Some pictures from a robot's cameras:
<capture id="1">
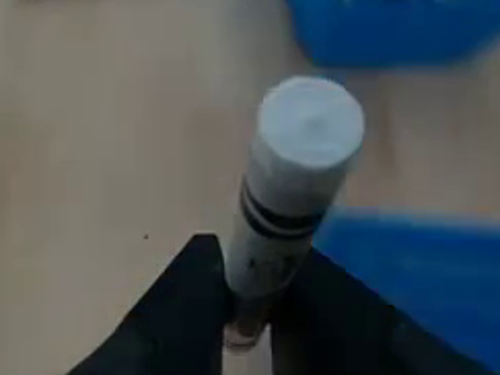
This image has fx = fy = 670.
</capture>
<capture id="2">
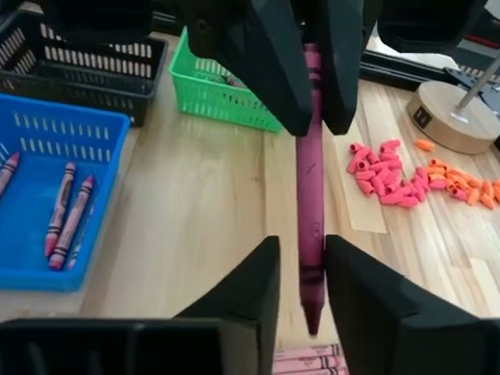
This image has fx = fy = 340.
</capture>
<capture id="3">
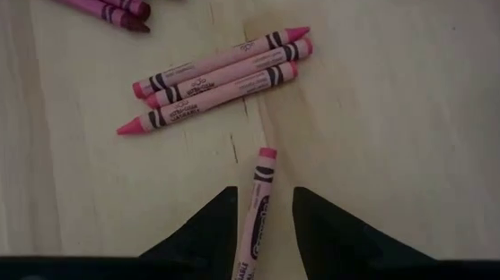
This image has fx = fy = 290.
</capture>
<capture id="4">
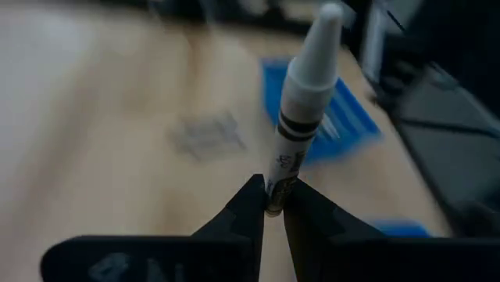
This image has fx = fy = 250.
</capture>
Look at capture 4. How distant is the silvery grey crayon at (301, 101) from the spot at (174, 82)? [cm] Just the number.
37.2
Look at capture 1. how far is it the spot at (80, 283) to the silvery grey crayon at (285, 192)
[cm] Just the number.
20.2
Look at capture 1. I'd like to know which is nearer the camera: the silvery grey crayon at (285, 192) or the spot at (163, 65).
silvery grey crayon at (285, 192)
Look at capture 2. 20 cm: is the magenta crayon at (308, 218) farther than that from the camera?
no
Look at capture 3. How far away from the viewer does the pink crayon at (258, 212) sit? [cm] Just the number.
13.0
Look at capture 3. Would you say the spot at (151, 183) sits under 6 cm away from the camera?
no
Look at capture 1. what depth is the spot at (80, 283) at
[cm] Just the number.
25.2
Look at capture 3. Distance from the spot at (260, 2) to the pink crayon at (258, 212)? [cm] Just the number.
10.9
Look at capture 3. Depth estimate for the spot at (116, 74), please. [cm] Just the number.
15.0
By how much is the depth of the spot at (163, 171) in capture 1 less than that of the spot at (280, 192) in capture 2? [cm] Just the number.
7.9
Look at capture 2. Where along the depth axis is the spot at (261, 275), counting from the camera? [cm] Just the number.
7.5
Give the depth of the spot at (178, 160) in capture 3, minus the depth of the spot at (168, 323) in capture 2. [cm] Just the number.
10.6
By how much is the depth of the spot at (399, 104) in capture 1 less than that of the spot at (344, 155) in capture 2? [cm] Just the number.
10.3
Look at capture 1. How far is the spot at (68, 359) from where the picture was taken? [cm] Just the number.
23.8
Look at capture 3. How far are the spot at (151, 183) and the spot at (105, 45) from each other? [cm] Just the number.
7.8
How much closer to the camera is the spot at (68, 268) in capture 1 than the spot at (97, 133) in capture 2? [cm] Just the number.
5.6
